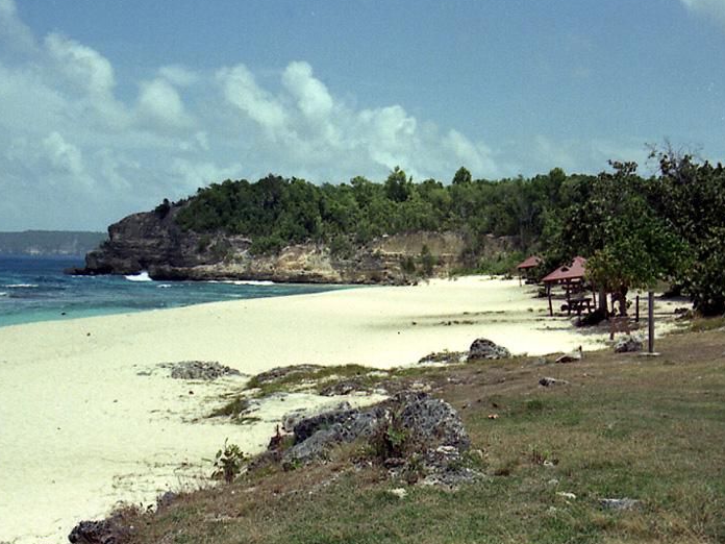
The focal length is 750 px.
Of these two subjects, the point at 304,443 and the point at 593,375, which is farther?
the point at 593,375

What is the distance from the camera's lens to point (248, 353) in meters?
28.5

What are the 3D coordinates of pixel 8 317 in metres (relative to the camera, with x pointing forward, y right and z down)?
(45.16, -21.50, 2.76)

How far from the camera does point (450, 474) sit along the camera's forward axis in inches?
349

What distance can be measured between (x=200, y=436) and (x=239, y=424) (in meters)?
1.01

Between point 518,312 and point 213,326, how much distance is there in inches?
702

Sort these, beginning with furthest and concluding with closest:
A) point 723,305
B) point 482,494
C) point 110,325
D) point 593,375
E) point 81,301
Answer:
point 81,301
point 110,325
point 723,305
point 593,375
point 482,494

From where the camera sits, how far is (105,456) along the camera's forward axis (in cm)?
1395

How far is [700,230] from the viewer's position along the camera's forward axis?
1671 inches

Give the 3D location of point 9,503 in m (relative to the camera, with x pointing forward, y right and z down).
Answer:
(11.44, -5.42, 3.56)

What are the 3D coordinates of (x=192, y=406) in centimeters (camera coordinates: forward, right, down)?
(1849, -420, 333)

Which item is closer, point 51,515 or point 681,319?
point 51,515

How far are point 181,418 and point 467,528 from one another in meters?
11.5

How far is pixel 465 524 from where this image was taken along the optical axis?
7106 millimetres

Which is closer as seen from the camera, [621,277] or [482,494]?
[482,494]

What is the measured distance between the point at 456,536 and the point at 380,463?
2.83 m

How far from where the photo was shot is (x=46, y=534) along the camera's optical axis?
398 inches

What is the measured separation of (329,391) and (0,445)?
24.7 ft

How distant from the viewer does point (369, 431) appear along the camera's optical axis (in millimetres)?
11217

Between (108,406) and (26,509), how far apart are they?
7.36m

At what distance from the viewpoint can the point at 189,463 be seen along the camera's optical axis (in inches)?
532

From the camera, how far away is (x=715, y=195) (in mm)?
44342

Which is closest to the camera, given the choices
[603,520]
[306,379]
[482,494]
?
[603,520]
